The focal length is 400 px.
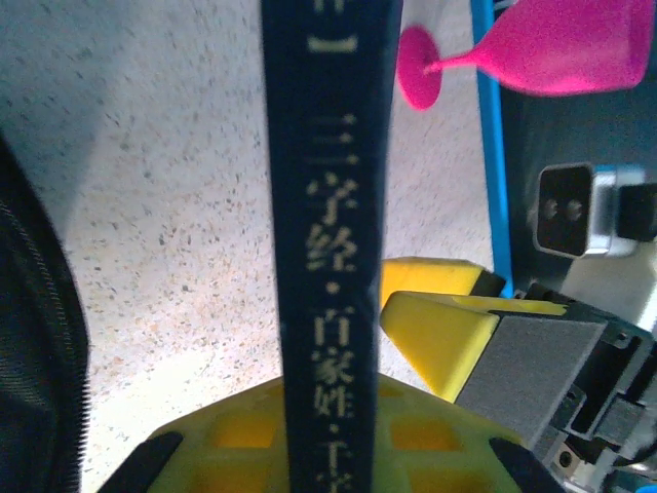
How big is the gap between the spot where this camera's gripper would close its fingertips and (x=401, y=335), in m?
0.056

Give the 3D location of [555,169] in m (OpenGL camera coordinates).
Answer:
(0.110, 0.037, -0.191)

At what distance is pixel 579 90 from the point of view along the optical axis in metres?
0.286

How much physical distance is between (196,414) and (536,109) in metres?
0.545

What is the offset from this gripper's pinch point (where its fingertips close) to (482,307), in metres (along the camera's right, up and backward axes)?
(0.051, 0.013, -0.042)

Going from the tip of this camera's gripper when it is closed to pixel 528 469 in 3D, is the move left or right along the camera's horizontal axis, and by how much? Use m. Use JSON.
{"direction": "right", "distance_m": 0.026}

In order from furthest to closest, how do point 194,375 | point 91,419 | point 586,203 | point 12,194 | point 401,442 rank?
point 194,375 > point 91,419 > point 586,203 > point 12,194 > point 401,442

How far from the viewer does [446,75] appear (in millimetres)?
406

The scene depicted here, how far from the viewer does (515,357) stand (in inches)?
5.03

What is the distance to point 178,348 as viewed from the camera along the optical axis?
9.24 inches

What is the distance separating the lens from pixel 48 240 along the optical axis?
123mm

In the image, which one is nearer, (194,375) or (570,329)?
(570,329)

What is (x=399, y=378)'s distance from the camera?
402mm

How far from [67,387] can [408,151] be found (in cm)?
32.5

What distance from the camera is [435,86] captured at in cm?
38.9

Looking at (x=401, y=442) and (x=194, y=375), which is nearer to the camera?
(x=401, y=442)

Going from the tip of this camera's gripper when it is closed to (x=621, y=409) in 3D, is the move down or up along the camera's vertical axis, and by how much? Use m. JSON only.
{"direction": "down", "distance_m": 0.023}

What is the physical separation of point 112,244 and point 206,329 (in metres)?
0.076

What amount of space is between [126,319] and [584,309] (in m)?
0.213

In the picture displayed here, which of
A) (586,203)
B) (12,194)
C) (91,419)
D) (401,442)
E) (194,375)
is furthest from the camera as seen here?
(194,375)

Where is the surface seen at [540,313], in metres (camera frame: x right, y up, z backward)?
(0.071, -0.023, -0.133)

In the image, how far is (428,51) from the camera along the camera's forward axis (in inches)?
14.74

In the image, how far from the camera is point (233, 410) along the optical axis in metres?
0.071

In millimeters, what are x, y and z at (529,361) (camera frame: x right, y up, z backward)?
(65, -37, -128)

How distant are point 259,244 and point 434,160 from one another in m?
0.226

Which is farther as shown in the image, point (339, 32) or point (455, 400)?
point (455, 400)

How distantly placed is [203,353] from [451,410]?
0.205 meters
